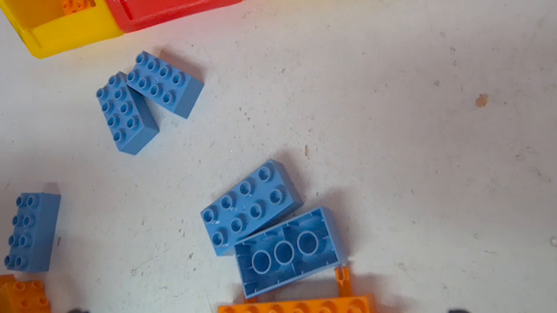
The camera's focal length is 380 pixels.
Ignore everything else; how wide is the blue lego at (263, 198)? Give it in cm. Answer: Around 3cm
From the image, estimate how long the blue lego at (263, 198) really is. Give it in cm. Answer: Around 7cm
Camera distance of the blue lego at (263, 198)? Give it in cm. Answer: Around 25cm
